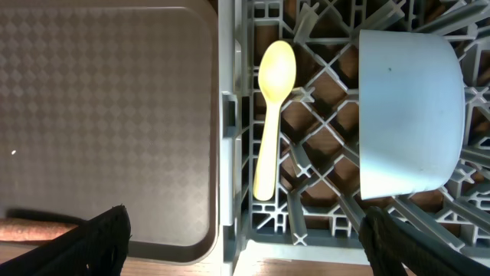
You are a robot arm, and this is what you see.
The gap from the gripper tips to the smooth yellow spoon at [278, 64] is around 0.155 meters.
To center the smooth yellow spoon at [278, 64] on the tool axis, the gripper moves 0.029 meters to the right and 0.040 meters up.
